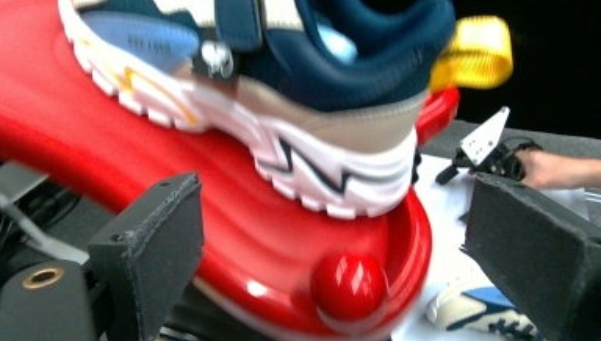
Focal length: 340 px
(1) At what distance from the camera does the surface at [403, 3] appear? I need it in cm. Just the number.
Solution: 132.8
(2) The surface at [144, 113] is how far from the camera? I need it in cm. Just the number.
Solution: 19.0
(3) Which one is more distant from the lens: the surface at [418, 125] or the surface at [576, 113]?
Solution: surface at [576, 113]
(4) In this photo, does the surface at [343, 141] lie less than 7.6 cm from the point the shot was taken from?
Solution: no
(5) Which one is more in the foreground, the surface at [417, 230] or the surface at [451, 138]?
Solution: surface at [417, 230]
(6) Please give distance of the surface at [403, 3] from the surface at [417, 230]. I need it in cm. Just the number.
Solution: 138.5
(7) Compute the norm of the vector from the surface at [418, 125] to the surface at [451, 138]. I need it in cm. Just the number.
Solution: 141.4
